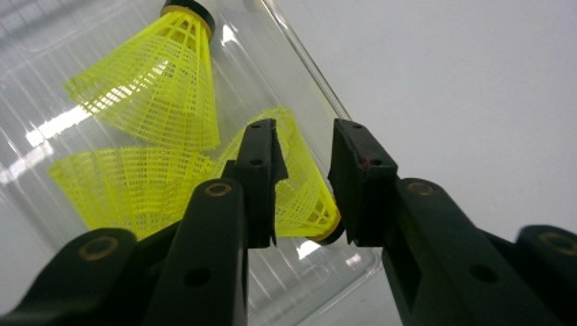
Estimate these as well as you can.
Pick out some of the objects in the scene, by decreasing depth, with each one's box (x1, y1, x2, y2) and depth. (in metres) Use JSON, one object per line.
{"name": "clear plastic container", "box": [0, 0, 381, 325], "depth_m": 0.176}
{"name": "yellow shuttlecock", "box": [212, 107, 340, 242], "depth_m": 0.137}
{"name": "yellow shuttlecock", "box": [65, 1, 219, 151], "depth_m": 0.133}

